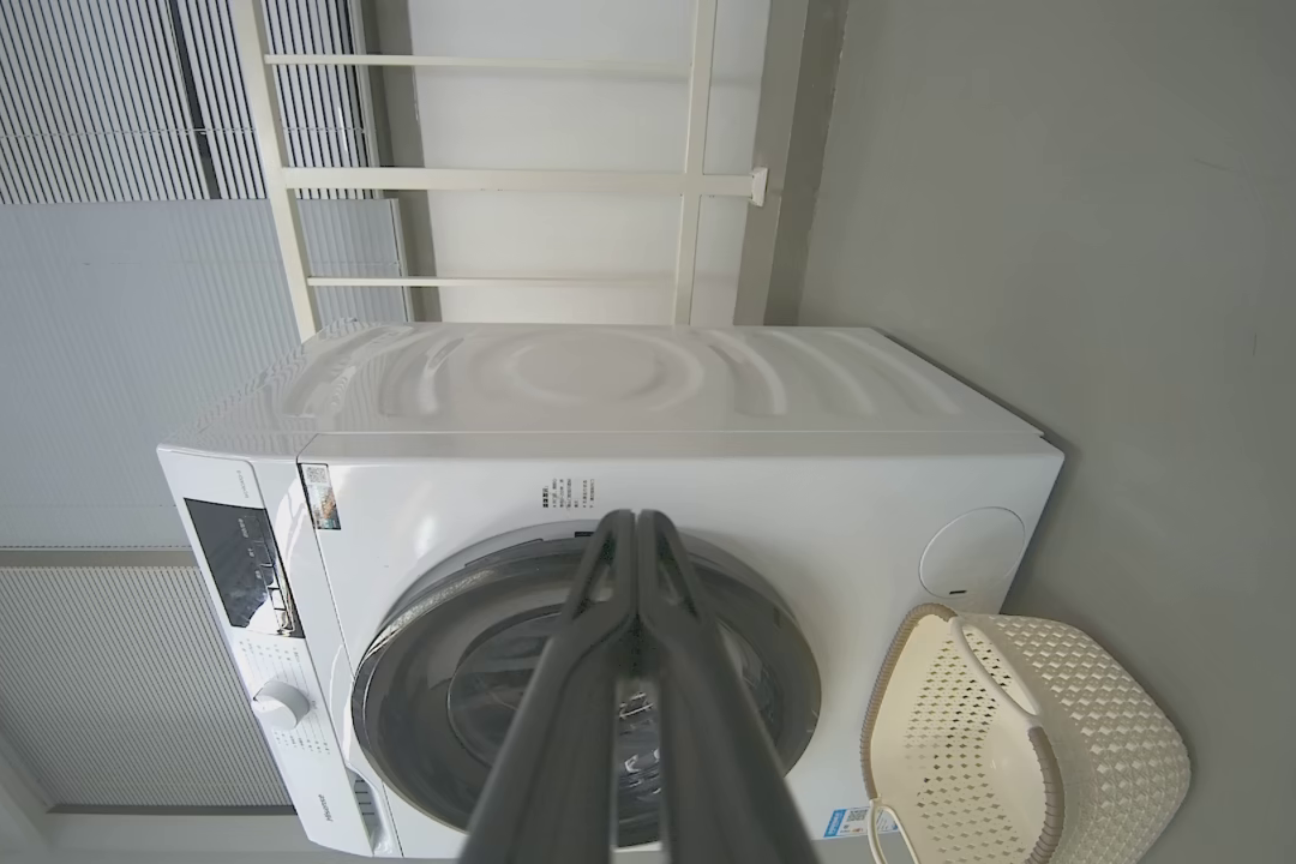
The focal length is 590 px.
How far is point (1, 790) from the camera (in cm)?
176.8
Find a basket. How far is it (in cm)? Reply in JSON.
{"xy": [1043, 778], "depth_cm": 37.5}
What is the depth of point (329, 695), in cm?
58.6
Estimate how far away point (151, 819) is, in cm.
197.7
